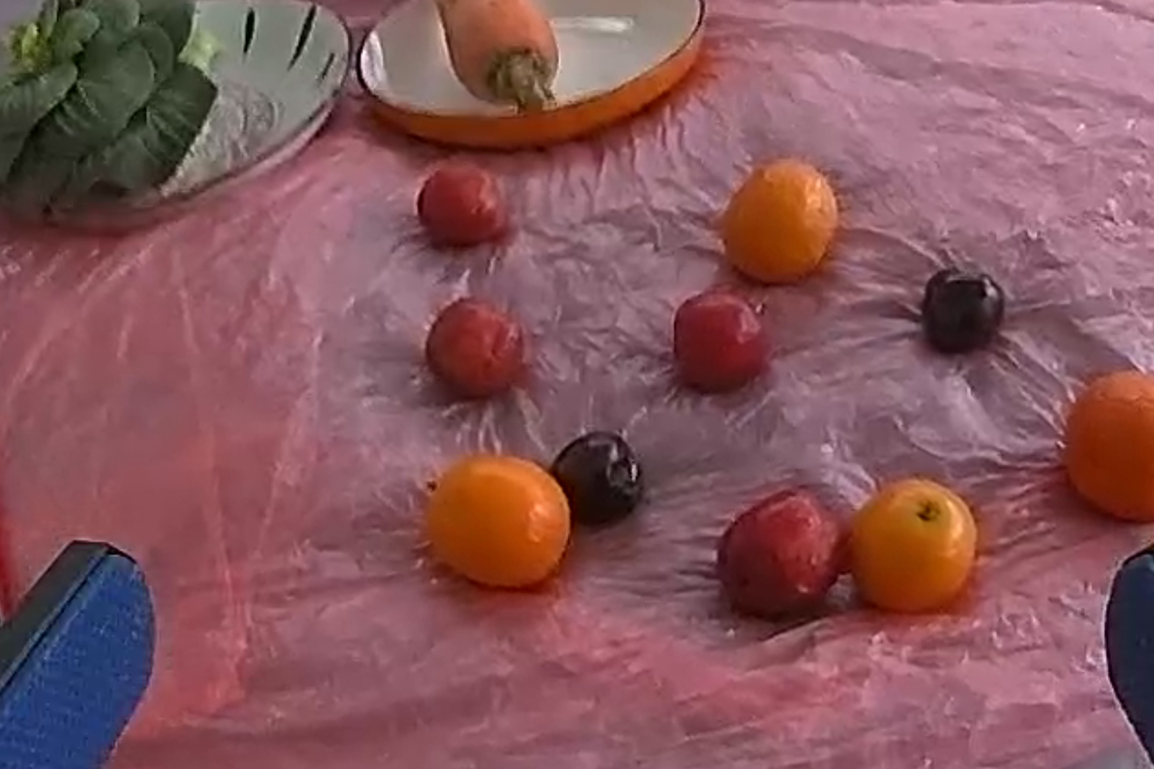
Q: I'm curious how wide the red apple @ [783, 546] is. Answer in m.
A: 0.034m, roughly.
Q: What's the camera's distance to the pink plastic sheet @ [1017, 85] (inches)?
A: I'd estimate 19.0in.
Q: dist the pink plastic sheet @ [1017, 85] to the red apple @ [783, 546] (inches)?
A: Just about 10.8in.
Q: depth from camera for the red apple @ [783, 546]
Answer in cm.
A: It's 29.5cm away.
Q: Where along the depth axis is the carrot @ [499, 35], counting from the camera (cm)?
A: Roughly 49.1cm from the viewpoint.
